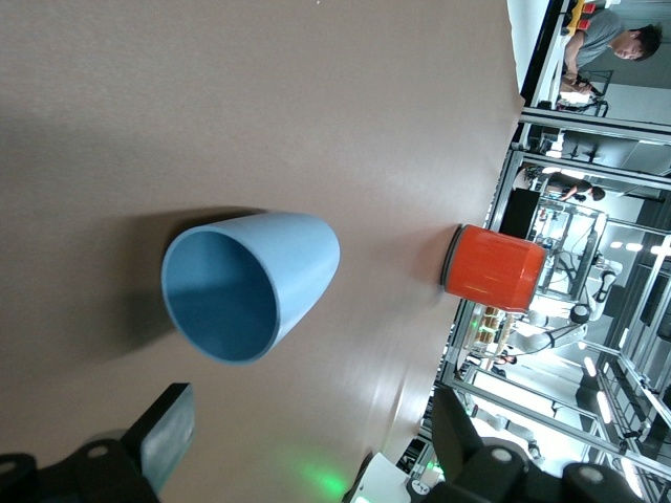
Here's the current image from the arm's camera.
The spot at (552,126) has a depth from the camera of 130.7 centimeters.
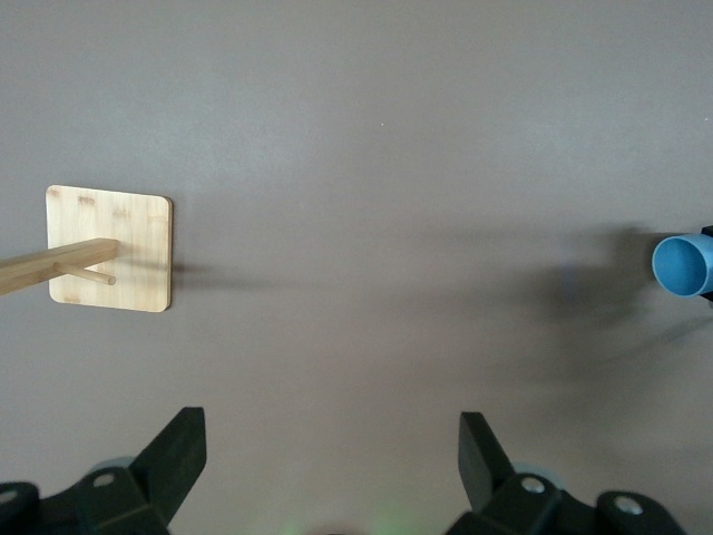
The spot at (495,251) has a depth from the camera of 60.0 centimeters.
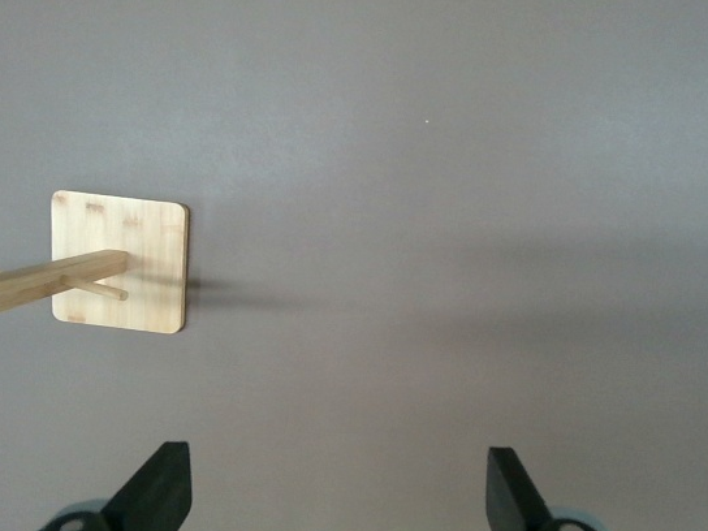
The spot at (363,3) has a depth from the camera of 56.8 centimeters.
